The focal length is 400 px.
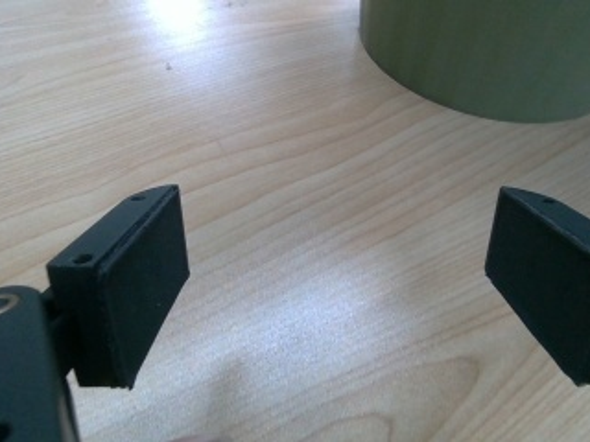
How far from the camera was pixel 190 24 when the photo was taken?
10.14 inches

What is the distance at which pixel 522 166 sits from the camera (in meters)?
0.188

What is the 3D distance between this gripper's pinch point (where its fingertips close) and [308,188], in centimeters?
7.3

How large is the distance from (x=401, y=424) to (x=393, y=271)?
0.055 metres

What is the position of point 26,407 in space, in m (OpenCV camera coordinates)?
(-0.032, 0.022, 0.049)

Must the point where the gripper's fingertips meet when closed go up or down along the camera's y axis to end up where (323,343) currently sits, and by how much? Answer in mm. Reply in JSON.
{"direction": "down", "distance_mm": 47}

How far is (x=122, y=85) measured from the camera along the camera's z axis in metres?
0.221

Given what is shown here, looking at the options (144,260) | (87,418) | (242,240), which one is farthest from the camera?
(242,240)

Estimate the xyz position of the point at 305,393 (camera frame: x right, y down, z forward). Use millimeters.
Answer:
(3, 56, 130)

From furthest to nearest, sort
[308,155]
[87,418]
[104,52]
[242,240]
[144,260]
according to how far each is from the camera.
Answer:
[104,52], [308,155], [242,240], [87,418], [144,260]

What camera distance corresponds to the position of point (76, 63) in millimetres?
233

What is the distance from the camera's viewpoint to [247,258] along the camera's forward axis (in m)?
0.159

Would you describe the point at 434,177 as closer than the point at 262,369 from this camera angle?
No

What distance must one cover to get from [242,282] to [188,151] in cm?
7.5

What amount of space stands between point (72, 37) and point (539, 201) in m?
0.270

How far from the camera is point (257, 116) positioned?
0.207 m

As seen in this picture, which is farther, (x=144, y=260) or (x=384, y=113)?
(x=384, y=113)

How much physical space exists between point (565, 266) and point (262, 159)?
138 mm

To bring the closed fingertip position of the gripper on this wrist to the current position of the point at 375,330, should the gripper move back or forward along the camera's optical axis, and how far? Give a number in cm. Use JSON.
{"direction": "forward", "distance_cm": 3.5}

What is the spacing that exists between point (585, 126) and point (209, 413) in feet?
0.748

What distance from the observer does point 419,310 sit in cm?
14.6

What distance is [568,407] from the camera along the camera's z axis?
0.126 m

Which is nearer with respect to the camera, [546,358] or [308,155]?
[546,358]

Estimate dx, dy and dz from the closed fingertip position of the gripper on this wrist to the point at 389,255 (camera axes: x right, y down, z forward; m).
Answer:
(0.028, 0.018, 0.052)

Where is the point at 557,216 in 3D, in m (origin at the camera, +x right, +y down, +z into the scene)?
(0.057, -0.001, 0.083)

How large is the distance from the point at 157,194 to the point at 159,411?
0.074 meters

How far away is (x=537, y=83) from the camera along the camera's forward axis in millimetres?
186
